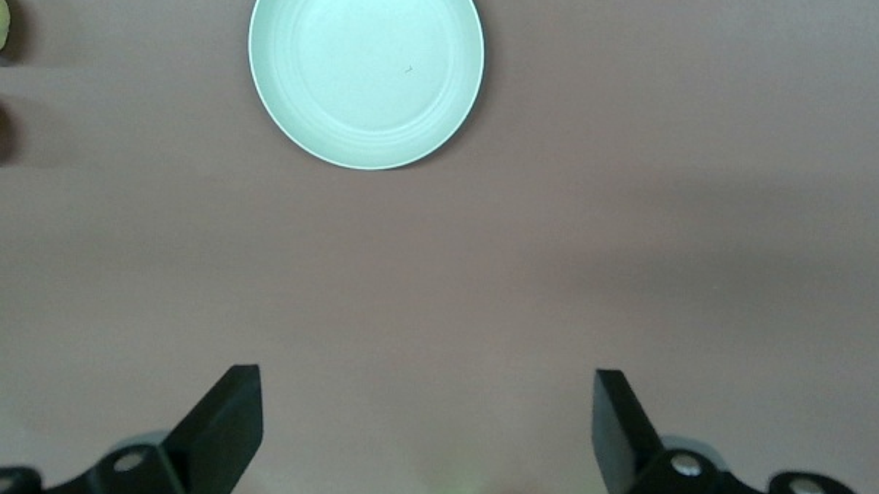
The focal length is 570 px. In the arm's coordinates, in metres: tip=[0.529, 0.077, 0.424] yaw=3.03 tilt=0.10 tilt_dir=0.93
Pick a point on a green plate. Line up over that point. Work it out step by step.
Green plate: pixel (366, 48)
Going straight down, the gripper lands at: (477, 148)
Gap right in the picture ≈ -0.108 m
Gap up in the picture ≈ 0.101 m
Picture right, in the arm's axes = (cos(yaw), sin(yaw)) = (cos(3.03), sin(3.03)) = (-0.994, 0.111)
Picture up, in the arm's axes = (-sin(yaw), cos(yaw)) = (-0.111, -0.994)
Move = gap right × picture right + gap up × picture up = -0.108 × (-0.994, 0.111) + 0.101 × (-0.111, -0.994) = (0.096, -0.112) m
Goal = tip + move = (0.529, 0.077) + (0.096, -0.112) = (0.625, -0.035) m
Distance to move = √(0.096² + (-0.112)²) = 0.148 m
Lined up before moving (within 0.02 m)? 0.148 ≥ 0.02, so no
